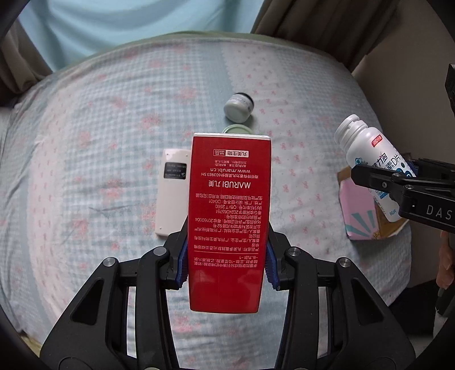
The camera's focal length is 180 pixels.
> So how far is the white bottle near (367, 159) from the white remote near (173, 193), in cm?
27.5cm
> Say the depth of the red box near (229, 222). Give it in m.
0.082m
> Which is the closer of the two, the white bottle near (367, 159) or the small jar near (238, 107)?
The white bottle
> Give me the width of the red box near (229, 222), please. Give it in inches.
1.6in
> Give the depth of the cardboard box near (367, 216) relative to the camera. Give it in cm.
26.6cm
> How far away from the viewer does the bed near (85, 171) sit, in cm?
27.8cm
